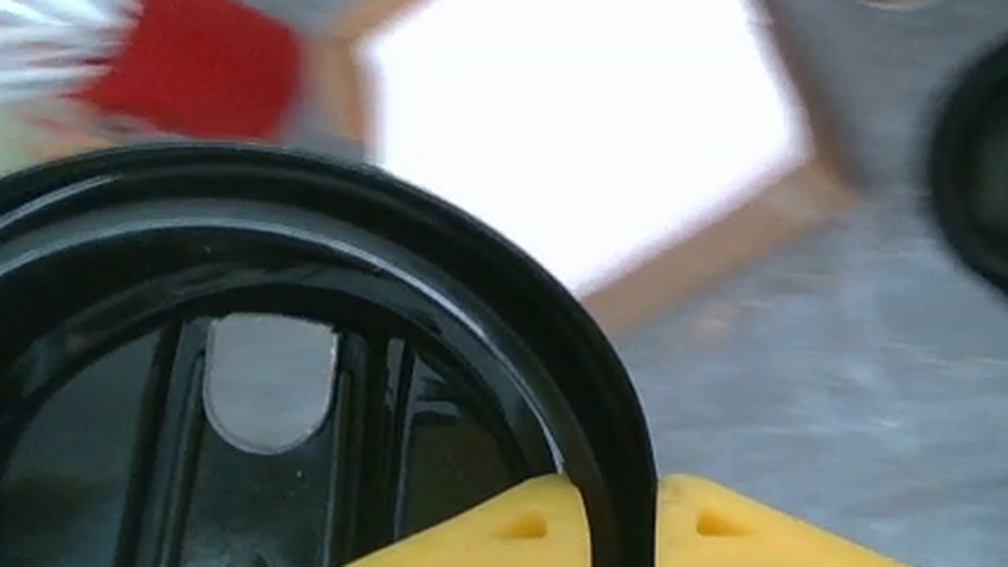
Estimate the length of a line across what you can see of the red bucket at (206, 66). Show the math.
Actual size: about 10.0 cm
Edges: (132, 31), (289, 108)
Size in pixels = sqrt((289 - 132)^2 + (108 - 31)^2) = 175 px
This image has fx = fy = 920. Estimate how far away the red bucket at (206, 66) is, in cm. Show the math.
Distance = focal length * actual size / size in pixels = 920 * 10.0 / 175 = 52.6 cm
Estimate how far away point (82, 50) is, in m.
0.489
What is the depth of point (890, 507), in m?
0.319
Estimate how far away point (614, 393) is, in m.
0.088
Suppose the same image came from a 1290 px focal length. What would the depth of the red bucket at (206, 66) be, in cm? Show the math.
Distance = focal length * actual size / size in pixels = 1290 * 10.0 / 175 = 73.7 cm
